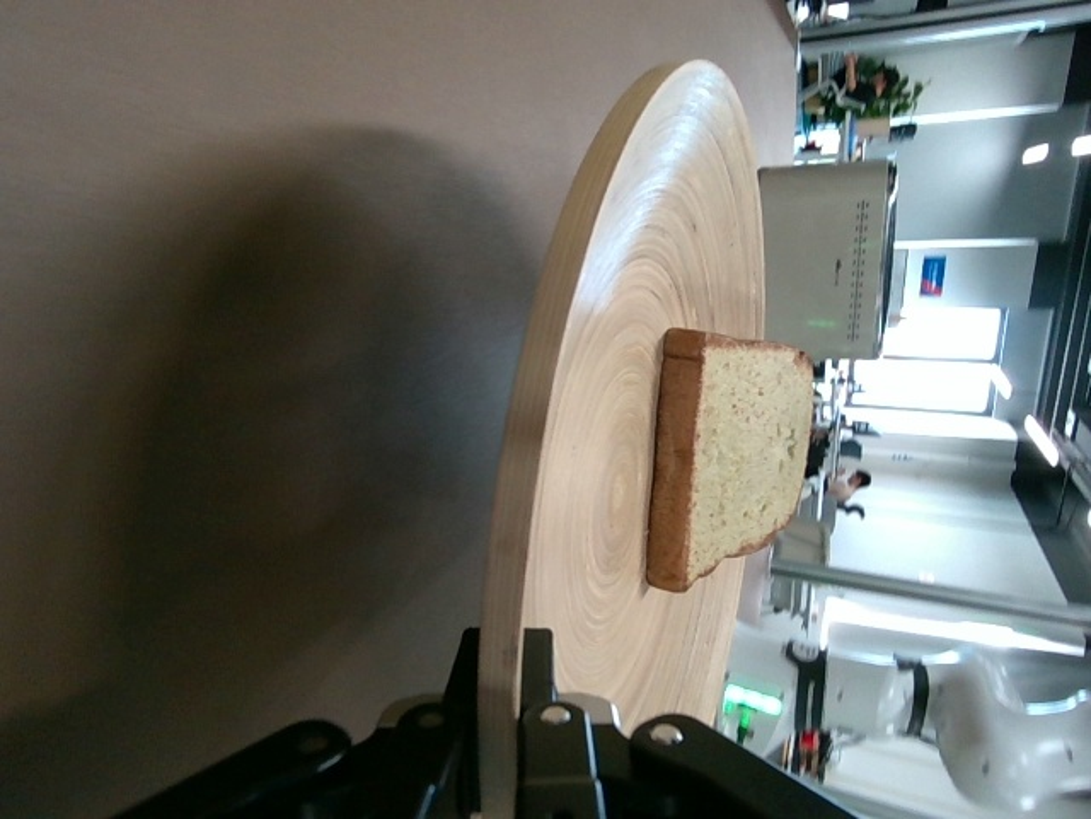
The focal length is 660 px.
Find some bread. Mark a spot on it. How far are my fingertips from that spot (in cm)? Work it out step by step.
Where the fingertips would meet: at (509, 666), depth ≈ 16.4 cm
Bread: at (733, 413), depth ≈ 30.1 cm
Forward = object depth - fingertip depth = 30.1 - 16.4 = 13.7 cm
Right of the fingertips ≈ 9.4 cm
Down from the fingertips ≈ -6.4 cm
Distance = sqrt(forward^2 + right^2 + down^2) = sqrt(13.7^2 + 9.4^2 + (-6.4)^2) = 17.8 cm
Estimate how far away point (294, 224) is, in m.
0.187
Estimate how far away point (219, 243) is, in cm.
16.6
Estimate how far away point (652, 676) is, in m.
0.302
